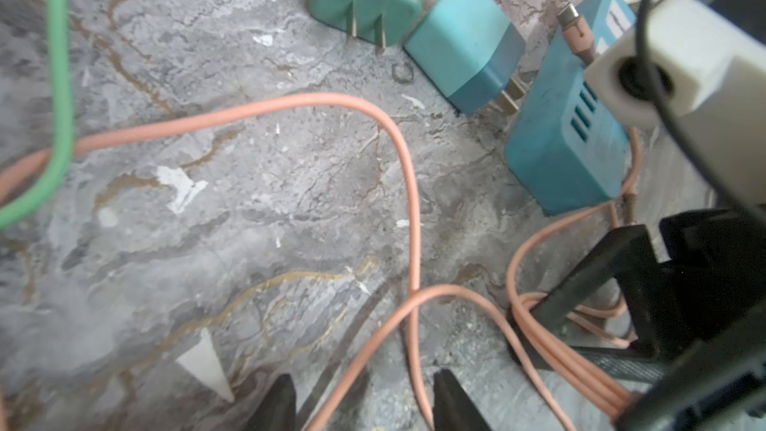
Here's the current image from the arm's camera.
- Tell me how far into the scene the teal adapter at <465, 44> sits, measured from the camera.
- It's about 14 cm away.
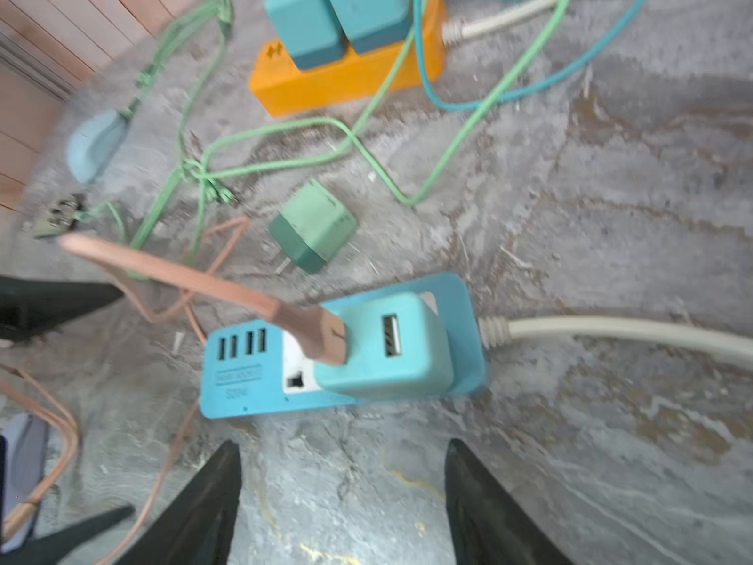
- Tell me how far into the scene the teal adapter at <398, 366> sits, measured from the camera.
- It's about 10 cm away.
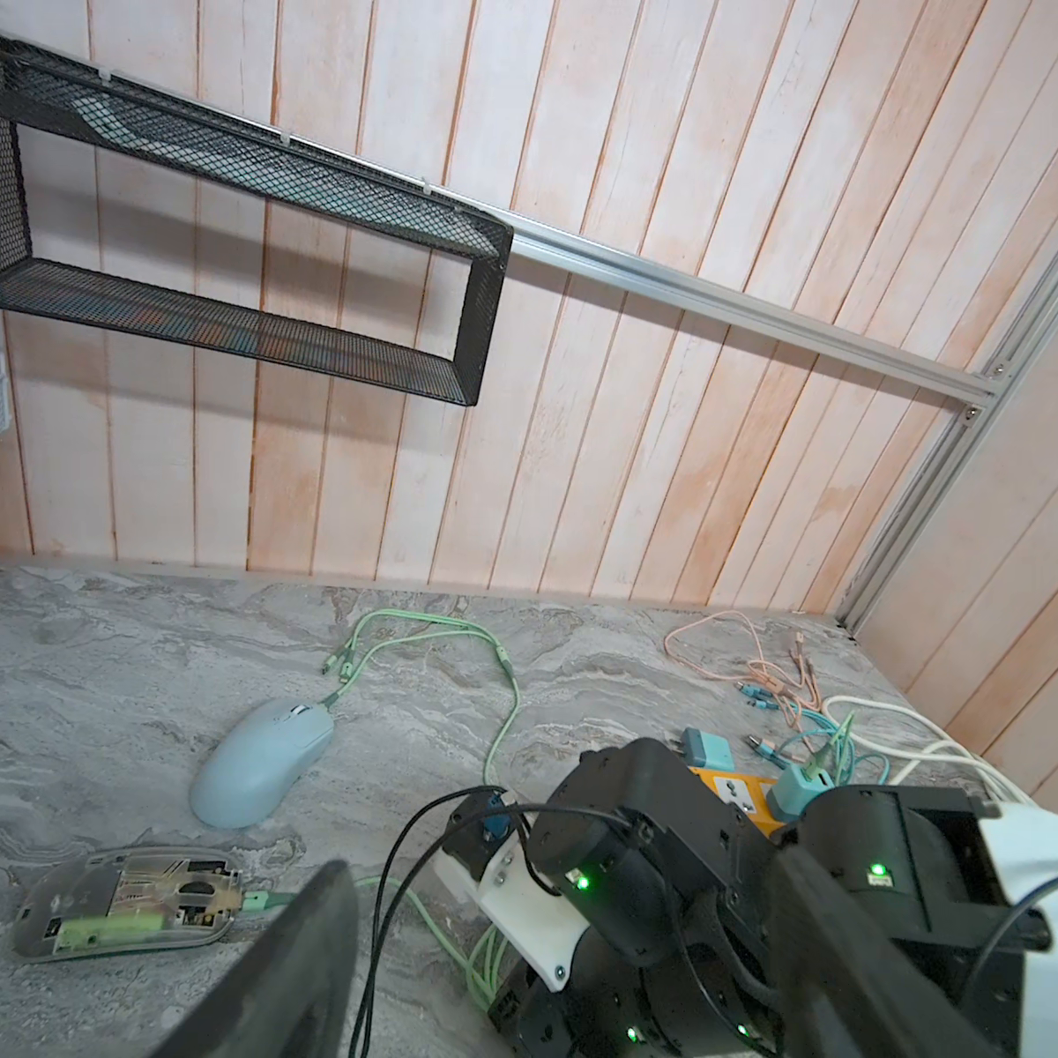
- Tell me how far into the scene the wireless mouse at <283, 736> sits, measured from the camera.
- It's about 44 cm away.
